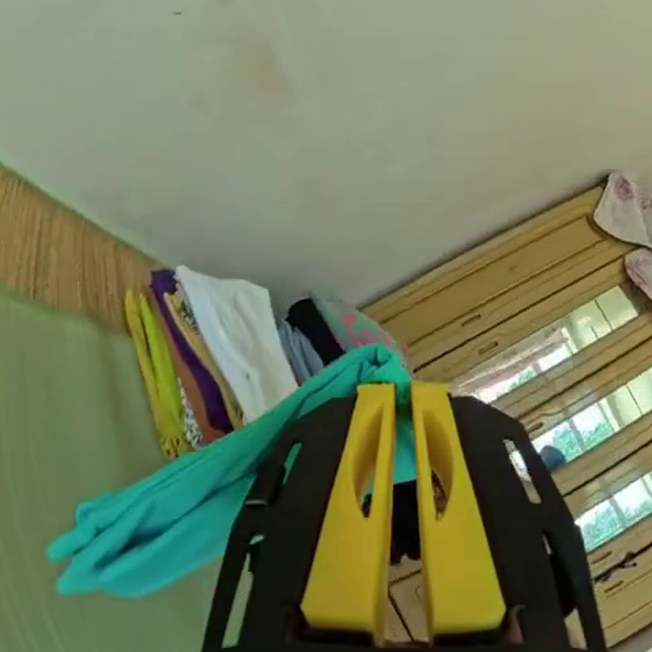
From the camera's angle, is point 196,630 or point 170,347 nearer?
point 196,630

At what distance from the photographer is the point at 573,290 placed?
145.8 cm

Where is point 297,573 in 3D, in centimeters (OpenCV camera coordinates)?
(-0.7, 4.6, 6.3)

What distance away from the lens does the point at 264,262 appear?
125.7 centimetres

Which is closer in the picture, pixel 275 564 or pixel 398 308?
pixel 275 564

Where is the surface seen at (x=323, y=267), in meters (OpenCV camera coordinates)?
(-0.013, -0.216, 1.419)

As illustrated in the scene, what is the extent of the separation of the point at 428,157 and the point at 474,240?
693mm

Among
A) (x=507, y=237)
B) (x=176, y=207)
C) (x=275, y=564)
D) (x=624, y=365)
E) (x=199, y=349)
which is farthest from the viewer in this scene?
(x=507, y=237)

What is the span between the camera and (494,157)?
1.199m

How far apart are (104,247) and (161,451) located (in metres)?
0.490

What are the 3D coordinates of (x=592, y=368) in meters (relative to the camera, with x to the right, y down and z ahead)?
(1.128, 0.145, 1.357)

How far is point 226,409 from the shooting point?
26.73 inches

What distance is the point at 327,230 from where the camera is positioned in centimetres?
125.8

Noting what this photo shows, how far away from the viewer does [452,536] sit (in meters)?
0.065

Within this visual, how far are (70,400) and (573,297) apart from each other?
1762 millimetres

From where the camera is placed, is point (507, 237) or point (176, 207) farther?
point (507, 237)

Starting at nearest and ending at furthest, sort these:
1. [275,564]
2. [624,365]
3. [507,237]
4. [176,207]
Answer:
[275,564]
[176,207]
[624,365]
[507,237]

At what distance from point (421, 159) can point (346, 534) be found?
121.1 cm

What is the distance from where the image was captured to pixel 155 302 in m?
0.818

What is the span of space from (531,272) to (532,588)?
176.0cm

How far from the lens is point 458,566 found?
0.193 ft

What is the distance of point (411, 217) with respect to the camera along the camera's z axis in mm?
1358

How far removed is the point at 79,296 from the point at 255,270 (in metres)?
0.657
